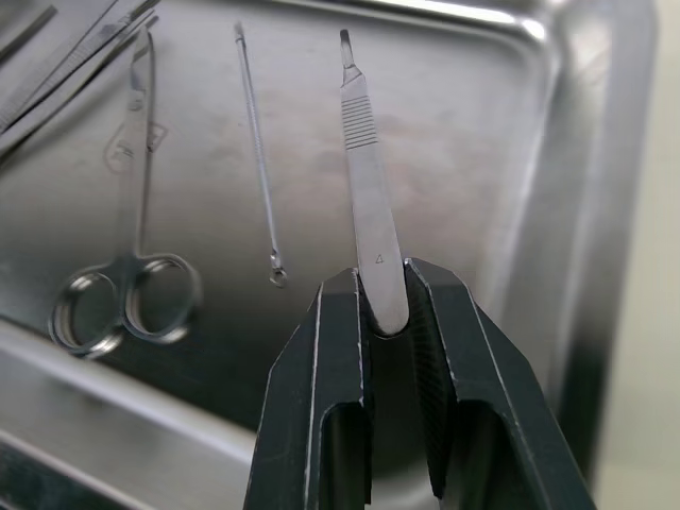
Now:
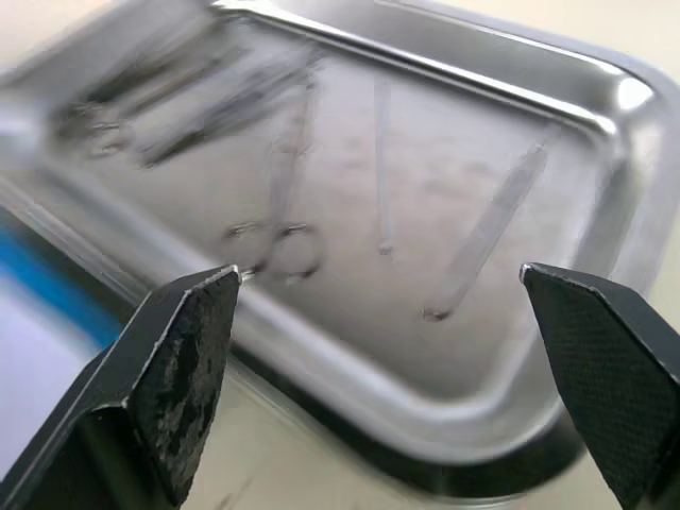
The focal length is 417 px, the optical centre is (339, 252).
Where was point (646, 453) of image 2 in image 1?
on the gripper
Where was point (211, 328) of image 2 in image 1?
on the gripper
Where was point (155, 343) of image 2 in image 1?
on the gripper
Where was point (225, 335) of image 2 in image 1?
on the gripper
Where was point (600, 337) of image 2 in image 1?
on the gripper
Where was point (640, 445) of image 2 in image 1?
on the gripper
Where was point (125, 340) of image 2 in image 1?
on the gripper
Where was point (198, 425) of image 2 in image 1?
on the gripper
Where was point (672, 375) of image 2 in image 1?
on the gripper
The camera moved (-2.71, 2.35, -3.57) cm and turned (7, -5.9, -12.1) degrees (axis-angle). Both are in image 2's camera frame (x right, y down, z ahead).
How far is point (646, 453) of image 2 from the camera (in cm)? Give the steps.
Same point in image 1: it moves with the camera, so can't triangulate
Depth ≈ 6.2 cm
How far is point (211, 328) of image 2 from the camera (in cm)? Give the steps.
Same point in image 1: it moves with the camera, so can't triangulate
Depth ≈ 8.1 cm
